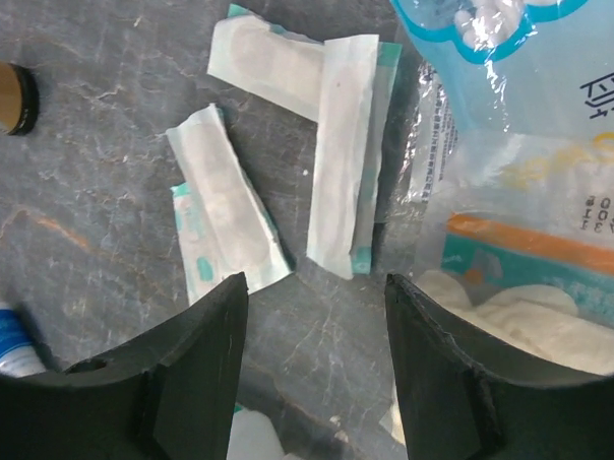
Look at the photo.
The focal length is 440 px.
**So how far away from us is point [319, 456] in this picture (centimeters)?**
Around 19.8 centimeters.

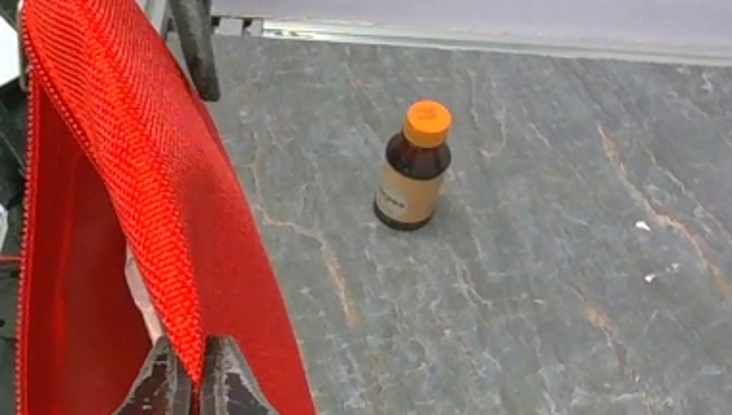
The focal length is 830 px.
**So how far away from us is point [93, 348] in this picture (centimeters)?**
Around 17.4 centimeters.

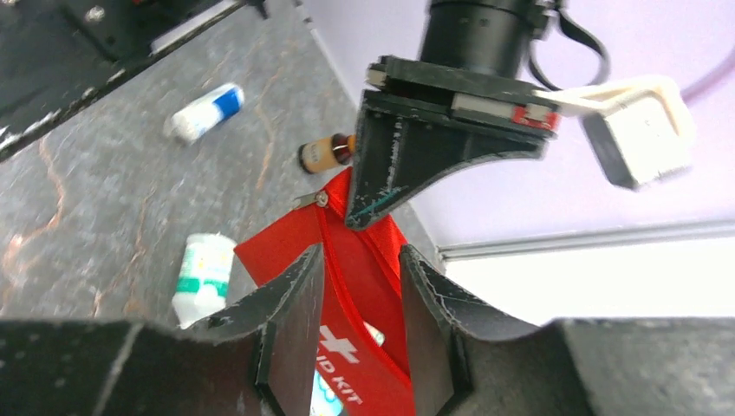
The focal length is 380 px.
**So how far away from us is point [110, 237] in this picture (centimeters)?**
Around 30.7 centimeters.

